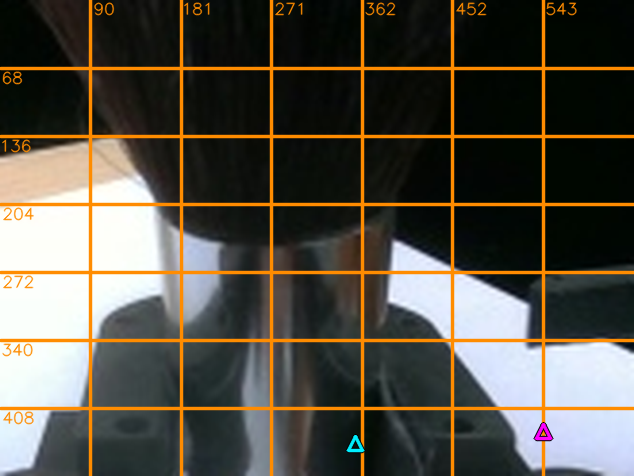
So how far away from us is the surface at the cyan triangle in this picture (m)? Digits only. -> 0.088
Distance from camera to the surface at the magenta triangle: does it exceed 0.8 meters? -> No
